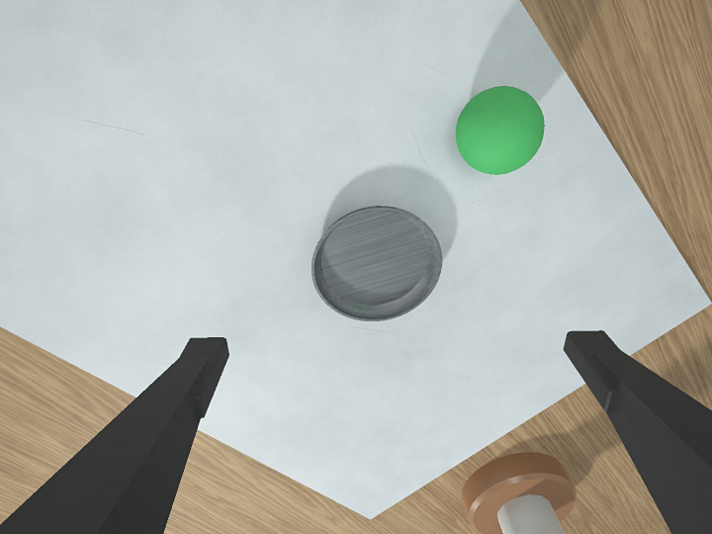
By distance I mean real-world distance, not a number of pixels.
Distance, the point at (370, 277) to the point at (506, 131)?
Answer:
4.3 inches
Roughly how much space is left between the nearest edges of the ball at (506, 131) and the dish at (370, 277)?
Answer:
1.4 inches
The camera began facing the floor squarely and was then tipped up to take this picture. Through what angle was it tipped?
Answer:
31 deg
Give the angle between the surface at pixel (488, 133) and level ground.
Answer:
37 deg
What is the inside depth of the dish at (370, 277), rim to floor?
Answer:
0.3 inches
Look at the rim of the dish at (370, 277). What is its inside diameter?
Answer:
2.7 inches
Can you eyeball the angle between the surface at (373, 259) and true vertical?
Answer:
90 deg
